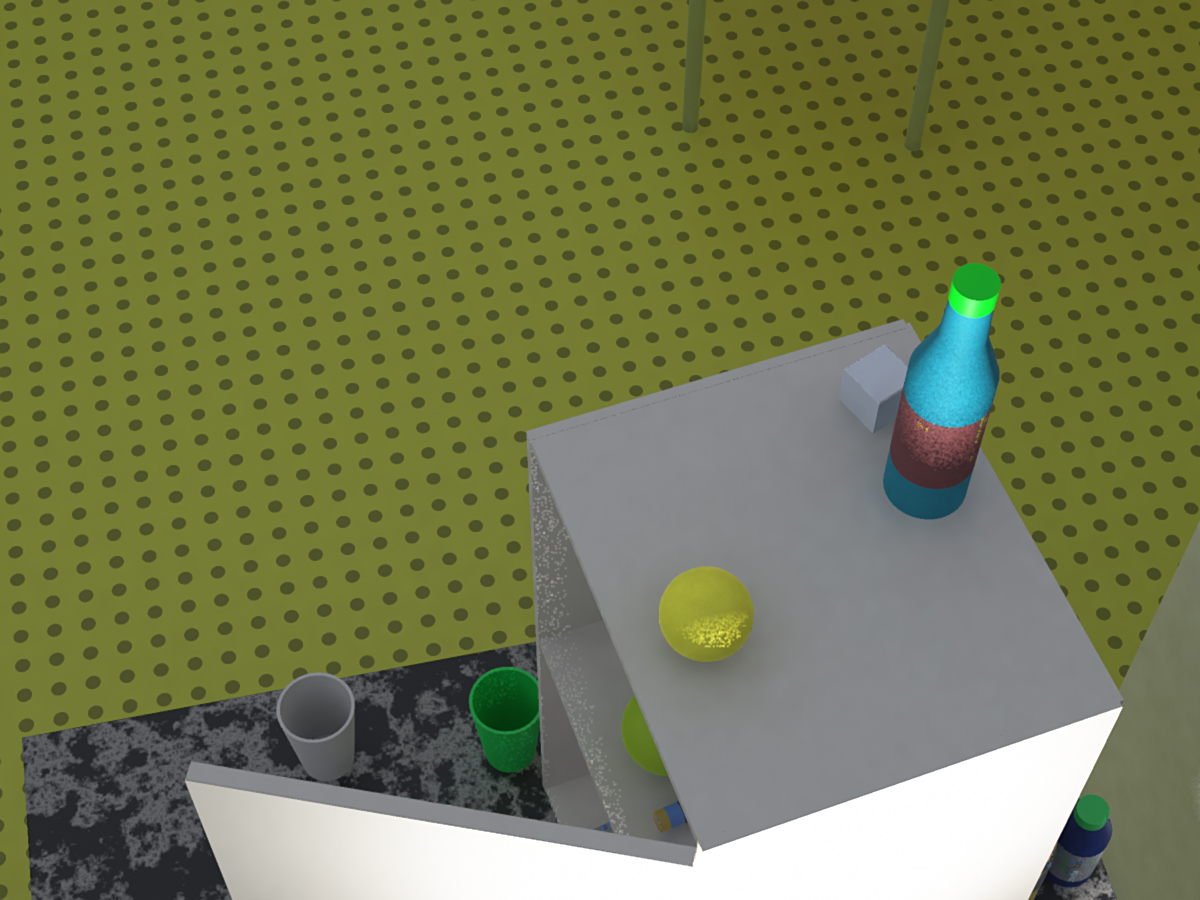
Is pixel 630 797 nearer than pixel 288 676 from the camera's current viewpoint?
Yes

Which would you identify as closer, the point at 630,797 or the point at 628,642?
the point at 628,642

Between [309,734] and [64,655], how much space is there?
1.00m

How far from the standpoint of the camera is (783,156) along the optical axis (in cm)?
339.7

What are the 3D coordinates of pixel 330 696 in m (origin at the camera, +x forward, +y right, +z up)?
(1.941, -0.261, -0.239)

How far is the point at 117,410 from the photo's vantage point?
309.9 centimetres

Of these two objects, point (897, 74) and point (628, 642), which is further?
point (897, 74)

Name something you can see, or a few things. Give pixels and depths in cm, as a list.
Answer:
- bottle [1081, 842]: 183.9 cm

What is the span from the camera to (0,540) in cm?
296.7

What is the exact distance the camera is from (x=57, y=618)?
2.90 m

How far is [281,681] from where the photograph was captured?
284.0 cm

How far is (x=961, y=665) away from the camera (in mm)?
1355

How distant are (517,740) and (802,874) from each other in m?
0.57

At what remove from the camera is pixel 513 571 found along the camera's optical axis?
115.82 inches

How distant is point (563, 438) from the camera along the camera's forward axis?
1456mm

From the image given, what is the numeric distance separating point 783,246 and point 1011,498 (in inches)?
22.96

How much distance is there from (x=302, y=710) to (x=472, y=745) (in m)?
0.17

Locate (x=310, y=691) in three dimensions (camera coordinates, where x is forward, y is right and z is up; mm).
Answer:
(1933, -279, -233)
